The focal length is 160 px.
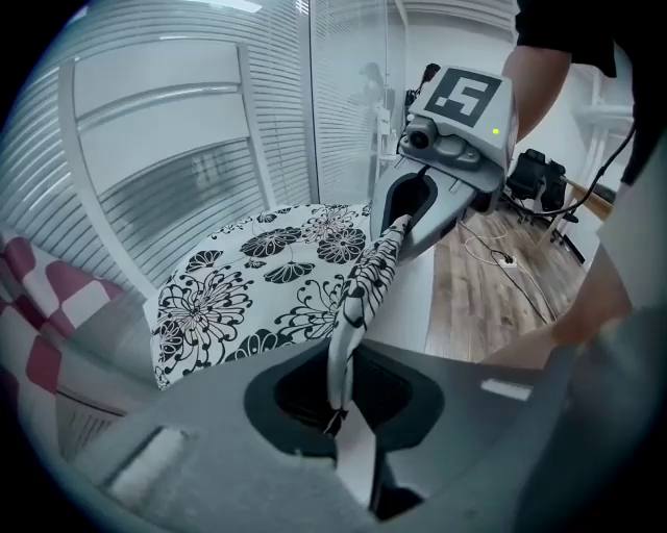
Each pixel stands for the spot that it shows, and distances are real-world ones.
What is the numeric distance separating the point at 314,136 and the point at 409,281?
642mm

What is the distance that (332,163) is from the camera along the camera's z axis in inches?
27.37

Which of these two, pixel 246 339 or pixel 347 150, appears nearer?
pixel 246 339

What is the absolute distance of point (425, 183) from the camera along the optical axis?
0.126 metres

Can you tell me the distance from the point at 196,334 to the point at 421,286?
282 millimetres

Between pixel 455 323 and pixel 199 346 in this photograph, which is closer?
pixel 199 346

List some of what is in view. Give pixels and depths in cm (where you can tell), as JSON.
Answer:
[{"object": "cushion", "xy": [260, 276], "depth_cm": 20.2}, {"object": "seat", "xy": [406, 301]}]

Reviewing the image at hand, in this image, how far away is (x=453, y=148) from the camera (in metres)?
0.093

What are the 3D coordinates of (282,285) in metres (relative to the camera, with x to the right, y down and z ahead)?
(-0.067, 0.027, 0.193)

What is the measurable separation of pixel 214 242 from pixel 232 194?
21.7 cm

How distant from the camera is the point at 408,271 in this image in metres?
0.217

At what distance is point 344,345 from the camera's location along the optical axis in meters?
0.089

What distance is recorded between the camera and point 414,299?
0.185m

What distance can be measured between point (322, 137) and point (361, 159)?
0.496 m

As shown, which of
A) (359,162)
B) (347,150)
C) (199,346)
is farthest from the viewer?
(359,162)

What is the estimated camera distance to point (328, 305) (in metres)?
0.172

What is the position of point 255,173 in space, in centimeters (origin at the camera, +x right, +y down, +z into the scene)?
(-19.7, -22.5, 33.1)

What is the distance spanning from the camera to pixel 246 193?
409 millimetres
